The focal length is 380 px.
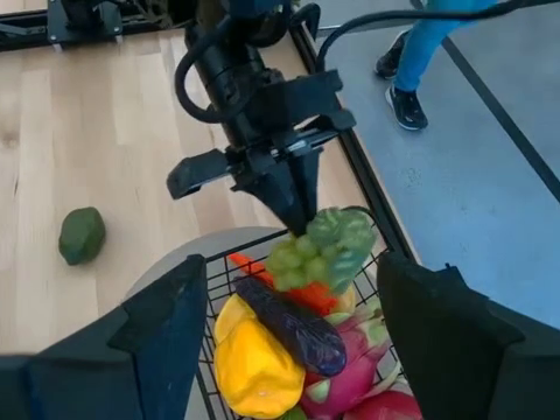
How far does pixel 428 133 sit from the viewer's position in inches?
65.77

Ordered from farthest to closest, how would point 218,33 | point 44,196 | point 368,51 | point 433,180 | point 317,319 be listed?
point 368,51, point 433,180, point 44,196, point 317,319, point 218,33

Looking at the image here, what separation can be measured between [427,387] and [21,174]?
0.599 metres

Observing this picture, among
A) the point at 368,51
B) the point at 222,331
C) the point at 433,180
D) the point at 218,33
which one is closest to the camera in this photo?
the point at 218,33

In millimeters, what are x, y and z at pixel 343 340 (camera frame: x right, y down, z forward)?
(59, 122, 360)

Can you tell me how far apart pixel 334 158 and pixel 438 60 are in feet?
5.356

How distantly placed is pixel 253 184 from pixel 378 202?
0.287m

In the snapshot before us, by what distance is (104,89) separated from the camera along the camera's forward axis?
0.605m

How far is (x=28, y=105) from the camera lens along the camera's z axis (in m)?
0.572

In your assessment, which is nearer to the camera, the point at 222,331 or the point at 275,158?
the point at 275,158

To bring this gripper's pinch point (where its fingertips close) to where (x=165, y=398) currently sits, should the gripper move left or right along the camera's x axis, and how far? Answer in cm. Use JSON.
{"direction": "left", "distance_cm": 2.3}

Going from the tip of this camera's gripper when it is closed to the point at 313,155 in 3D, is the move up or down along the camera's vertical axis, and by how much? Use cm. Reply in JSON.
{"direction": "up", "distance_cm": 6.4}

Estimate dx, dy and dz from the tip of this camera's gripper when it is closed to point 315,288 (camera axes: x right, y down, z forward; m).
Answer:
(0.032, 0.058, 0.258)

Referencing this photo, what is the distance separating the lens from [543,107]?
1831mm

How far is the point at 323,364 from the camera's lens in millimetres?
311

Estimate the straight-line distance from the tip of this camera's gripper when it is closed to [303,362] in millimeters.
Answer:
239

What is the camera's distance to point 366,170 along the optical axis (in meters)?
0.572

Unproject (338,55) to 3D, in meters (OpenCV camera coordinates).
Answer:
(0.281, -0.746, 1.842)

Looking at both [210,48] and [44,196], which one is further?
[44,196]

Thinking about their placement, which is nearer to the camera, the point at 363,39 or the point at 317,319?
the point at 317,319

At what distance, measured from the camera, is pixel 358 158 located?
1.910 ft

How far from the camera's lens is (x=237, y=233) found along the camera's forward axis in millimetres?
506

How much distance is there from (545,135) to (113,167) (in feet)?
6.130

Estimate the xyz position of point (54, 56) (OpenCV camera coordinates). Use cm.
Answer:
(-39.6, -26.9, 62.7)

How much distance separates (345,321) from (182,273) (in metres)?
0.298

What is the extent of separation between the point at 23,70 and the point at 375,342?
2.239 ft

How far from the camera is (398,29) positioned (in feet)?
6.538
